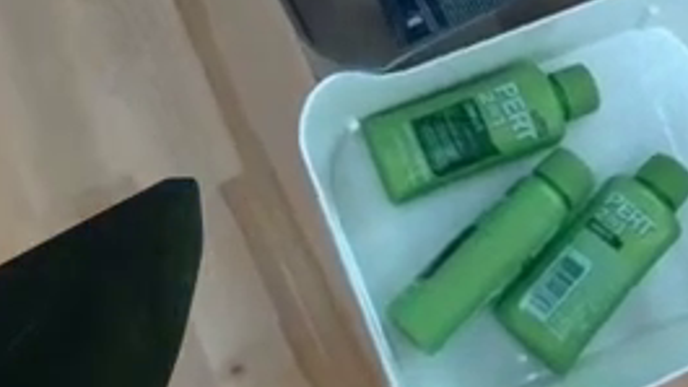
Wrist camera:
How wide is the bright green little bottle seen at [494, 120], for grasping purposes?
3.6 centimeters.
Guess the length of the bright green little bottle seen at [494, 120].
10.0 centimeters.
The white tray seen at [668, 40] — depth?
39.4 centimeters.
